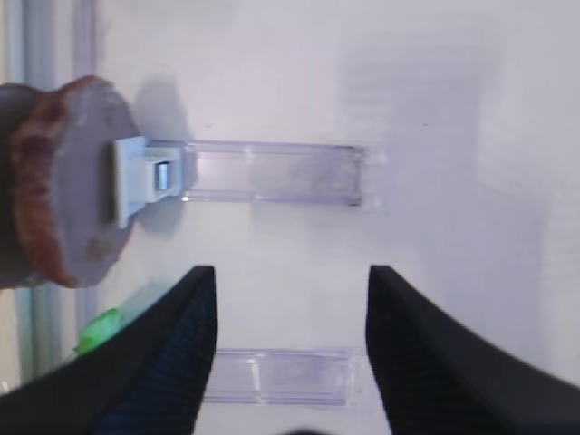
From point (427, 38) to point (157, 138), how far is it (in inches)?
6.09

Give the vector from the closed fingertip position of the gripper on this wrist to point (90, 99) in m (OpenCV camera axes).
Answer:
(-0.081, -0.067, 0.057)

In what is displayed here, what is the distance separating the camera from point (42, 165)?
0.15 meters

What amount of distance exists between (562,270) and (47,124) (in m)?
0.27

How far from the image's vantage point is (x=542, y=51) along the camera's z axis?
234mm

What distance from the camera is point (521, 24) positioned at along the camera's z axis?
0.23 m

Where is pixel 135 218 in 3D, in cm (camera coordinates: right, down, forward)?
(-8.3, 0.8, 23.5)

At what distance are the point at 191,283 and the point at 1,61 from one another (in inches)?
8.12

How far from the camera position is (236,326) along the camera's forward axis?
267mm

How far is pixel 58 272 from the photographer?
0.17 m

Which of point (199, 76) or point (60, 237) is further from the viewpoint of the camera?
point (199, 76)

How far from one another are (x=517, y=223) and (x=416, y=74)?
10.2 cm

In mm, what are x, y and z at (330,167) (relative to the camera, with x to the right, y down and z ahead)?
(21, -20, 248)

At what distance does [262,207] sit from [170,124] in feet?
0.22

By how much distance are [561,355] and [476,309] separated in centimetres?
6.1

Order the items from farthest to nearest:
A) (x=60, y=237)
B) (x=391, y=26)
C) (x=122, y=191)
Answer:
(x=391, y=26), (x=122, y=191), (x=60, y=237)

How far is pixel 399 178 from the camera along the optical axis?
0.25 metres

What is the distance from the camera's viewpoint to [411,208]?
252 mm

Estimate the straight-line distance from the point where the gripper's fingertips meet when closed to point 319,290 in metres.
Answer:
0.14

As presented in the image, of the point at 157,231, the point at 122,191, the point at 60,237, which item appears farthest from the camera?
the point at 157,231

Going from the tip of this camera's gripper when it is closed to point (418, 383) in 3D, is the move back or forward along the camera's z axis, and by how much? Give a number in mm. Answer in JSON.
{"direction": "back", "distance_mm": 42}

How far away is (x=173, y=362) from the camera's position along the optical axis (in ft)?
0.27

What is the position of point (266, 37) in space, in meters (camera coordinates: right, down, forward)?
(-0.014, -0.088, 0.235)

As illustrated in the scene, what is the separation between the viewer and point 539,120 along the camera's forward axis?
0.792 feet

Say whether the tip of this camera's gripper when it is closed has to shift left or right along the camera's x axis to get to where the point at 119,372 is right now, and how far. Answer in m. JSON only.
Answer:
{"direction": "left", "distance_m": 0.026}

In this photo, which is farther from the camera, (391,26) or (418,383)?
(391,26)
